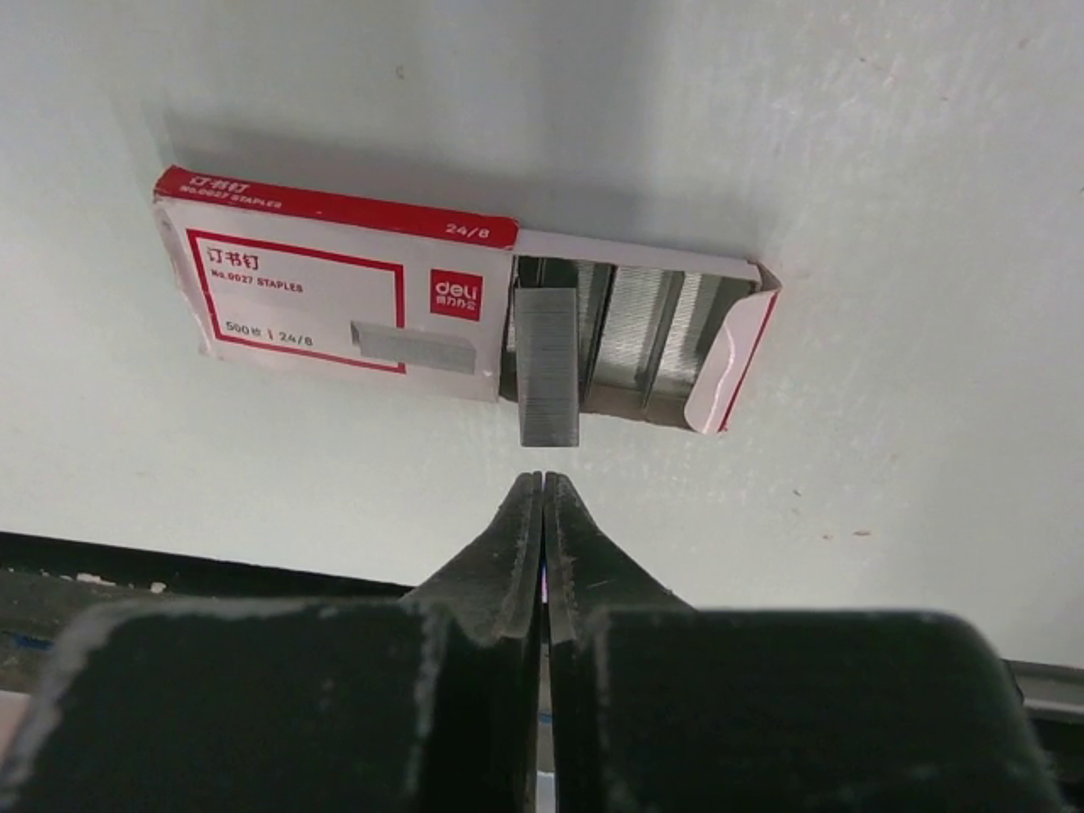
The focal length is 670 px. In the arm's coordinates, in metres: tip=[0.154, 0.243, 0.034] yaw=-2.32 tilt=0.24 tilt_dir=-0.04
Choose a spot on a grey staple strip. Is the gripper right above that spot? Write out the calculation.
Grey staple strip: pixel (547, 331)
Where the gripper would land: (551, 457)
Gap right in the image ≈ -0.001 m
Gap up in the image ≈ 0.035 m
Image right, in the arm's axes = (cos(yaw), sin(yaw)) = (cos(-2.32), sin(-2.32)) = (-0.681, -0.732)
Image up, in the arm's axes = (-sin(yaw), cos(yaw)) = (0.732, -0.681)
Move = gap right * image right + gap up * image up = -0.001 * (-0.681, -0.732) + 0.035 * (0.732, -0.681) = (0.026, -0.023) m
Goal = tip + move = (0.154, 0.243) + (0.026, -0.023) = (0.180, 0.220) m
Length of the move = sqrt(0.026^2 + (-0.023)^2) = 0.035 m
Lined up (within 0.02 m)? 0.035 >= 0.02, so no
